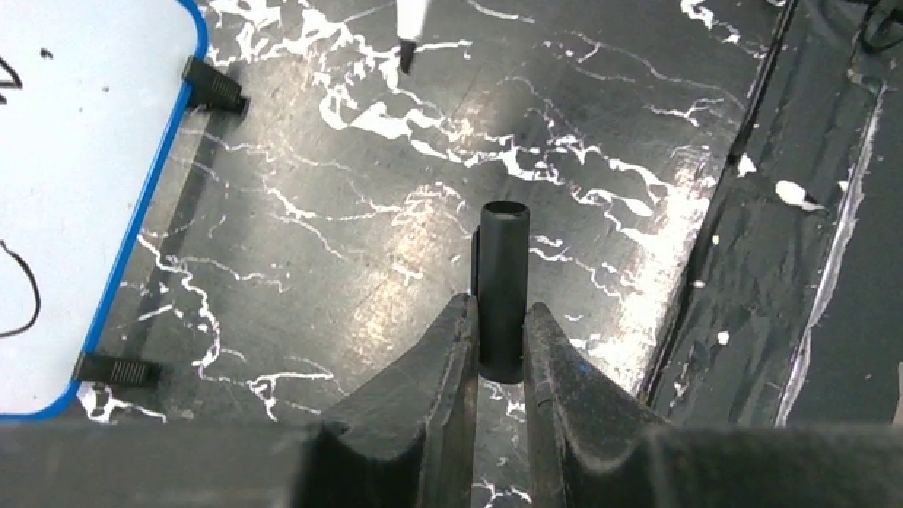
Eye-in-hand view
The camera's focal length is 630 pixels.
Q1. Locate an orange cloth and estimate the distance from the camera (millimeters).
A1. I can't tell, because I don't see any orange cloth.

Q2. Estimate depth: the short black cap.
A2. About 140 mm.

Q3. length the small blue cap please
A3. I'd need a view that shows the small blue cap, and this one doesn't.

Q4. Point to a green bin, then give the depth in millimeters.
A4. I can't find the green bin in this picture.

